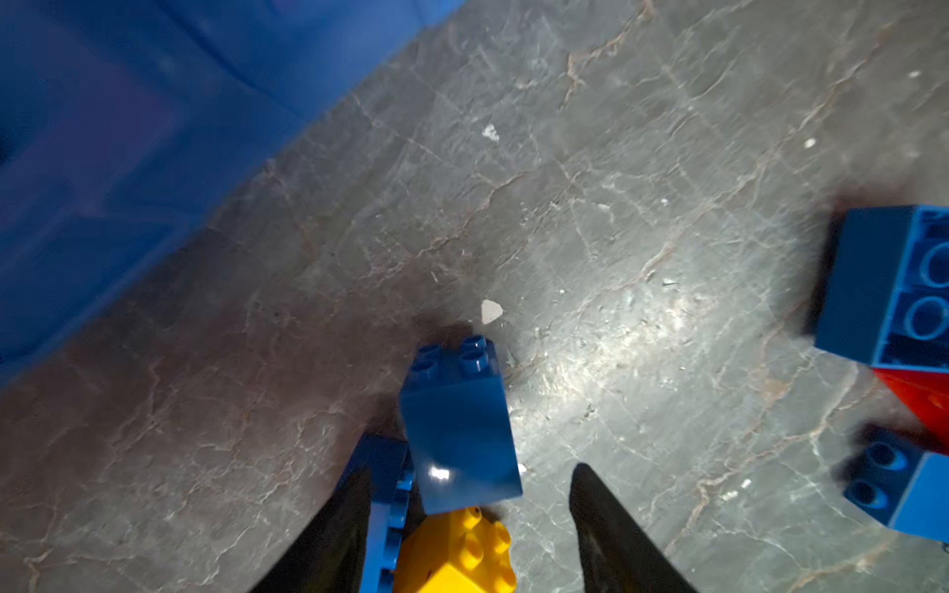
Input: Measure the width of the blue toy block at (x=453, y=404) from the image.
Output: 3.1 cm
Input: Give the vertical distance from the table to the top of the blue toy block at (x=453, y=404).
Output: 3.2 cm
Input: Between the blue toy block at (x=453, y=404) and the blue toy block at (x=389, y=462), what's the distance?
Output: 4.3 cm
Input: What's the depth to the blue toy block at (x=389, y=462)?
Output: 12.3 cm
